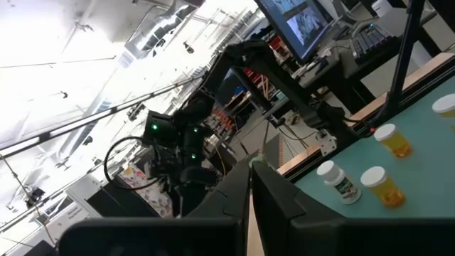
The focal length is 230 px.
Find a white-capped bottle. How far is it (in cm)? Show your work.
Location: (330, 173)
Edge pixels: (321, 164), (356, 200)
Size in pixels = sqrt((356 - 321)^2 + (200 - 164)^2) = 50 px
True size ≈ 10.2 cm
Distance from the camera = focal length * true size / size in pixels = 230 * 10.2 / 50 = 46.9 cm
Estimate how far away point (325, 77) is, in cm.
102.1
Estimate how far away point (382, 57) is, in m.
0.902
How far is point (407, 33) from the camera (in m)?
0.543
